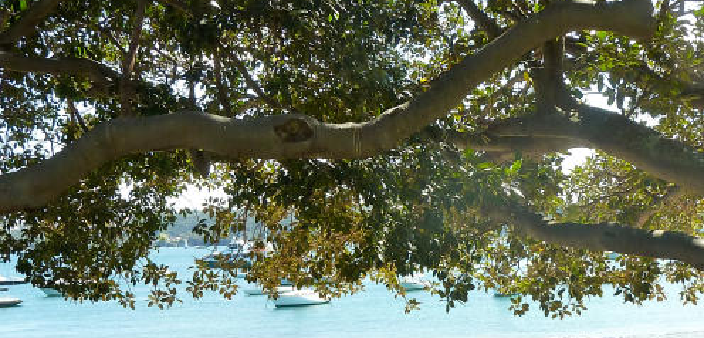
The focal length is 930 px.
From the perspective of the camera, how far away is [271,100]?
7.90 meters

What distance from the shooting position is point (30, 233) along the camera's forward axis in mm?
10293

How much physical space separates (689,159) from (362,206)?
298 centimetres

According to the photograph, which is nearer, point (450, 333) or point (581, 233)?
point (581, 233)

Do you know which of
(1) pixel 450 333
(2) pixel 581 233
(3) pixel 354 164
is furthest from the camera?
(1) pixel 450 333

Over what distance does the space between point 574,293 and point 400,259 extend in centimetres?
400

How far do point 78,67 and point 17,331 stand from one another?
4926cm

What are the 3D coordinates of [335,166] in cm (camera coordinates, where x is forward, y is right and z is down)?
(734, -13, -2)

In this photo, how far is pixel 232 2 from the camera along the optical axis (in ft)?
23.8

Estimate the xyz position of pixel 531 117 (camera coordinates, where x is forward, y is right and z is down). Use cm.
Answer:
(905, 173, -50)

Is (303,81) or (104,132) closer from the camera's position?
(104,132)

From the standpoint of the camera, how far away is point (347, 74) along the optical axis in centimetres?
736

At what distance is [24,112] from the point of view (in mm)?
10693

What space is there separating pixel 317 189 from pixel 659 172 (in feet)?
10.2

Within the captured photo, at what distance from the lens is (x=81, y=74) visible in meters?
8.22

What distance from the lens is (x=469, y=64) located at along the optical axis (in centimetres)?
525

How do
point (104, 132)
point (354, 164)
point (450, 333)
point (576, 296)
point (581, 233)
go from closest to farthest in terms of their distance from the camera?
point (104, 132) < point (354, 164) < point (581, 233) < point (576, 296) < point (450, 333)

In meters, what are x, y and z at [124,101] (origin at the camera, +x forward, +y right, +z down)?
(7.08, -1.74, -0.51)

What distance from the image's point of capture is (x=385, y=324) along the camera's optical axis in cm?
5526

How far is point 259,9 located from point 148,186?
424 centimetres

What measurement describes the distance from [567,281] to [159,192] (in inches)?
194

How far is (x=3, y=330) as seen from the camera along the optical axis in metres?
53.9
